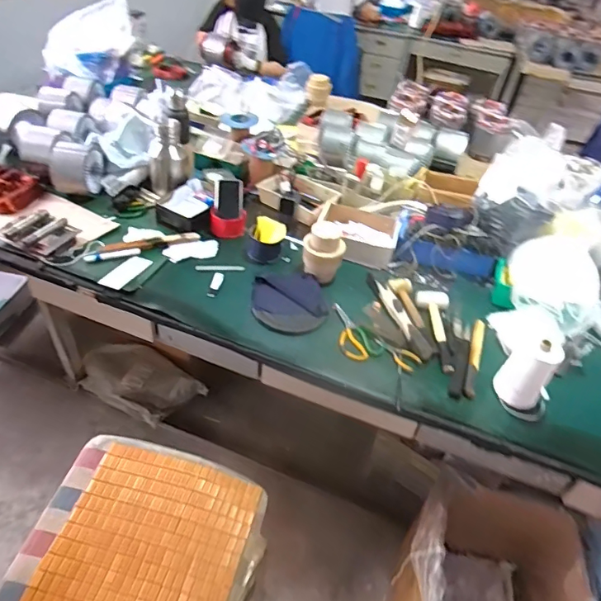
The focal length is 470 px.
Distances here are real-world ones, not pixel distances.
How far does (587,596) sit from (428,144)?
4.846 ft

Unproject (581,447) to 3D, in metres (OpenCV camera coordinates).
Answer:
(0.606, 0.316, 1.017)

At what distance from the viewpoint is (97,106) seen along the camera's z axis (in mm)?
1738

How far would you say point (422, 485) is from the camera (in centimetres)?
157.7

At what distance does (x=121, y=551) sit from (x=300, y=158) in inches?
55.64

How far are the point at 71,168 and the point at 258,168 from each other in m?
0.596

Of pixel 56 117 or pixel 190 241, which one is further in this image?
pixel 56 117

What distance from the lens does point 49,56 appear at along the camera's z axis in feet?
6.701

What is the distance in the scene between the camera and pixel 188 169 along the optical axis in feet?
5.192

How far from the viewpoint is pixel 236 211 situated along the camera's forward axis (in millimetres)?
1468

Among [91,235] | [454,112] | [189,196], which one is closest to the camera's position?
[91,235]

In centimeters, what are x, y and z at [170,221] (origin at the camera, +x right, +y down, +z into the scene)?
(-39.4, -23.9, 143.0)

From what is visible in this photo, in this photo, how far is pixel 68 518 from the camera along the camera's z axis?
3.218 feet

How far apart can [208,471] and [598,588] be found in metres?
0.962

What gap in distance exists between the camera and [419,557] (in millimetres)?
1149

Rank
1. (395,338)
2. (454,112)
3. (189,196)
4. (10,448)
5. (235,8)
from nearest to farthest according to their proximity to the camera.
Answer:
(395,338), (189,196), (10,448), (454,112), (235,8)

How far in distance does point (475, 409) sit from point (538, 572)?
1.873 feet

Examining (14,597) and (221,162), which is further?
(221,162)

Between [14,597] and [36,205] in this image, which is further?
[36,205]

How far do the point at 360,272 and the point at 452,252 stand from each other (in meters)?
0.292

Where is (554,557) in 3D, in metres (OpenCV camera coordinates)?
(0.669, 0.677, 1.242)

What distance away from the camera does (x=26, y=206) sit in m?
1.434

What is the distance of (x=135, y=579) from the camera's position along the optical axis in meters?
0.925
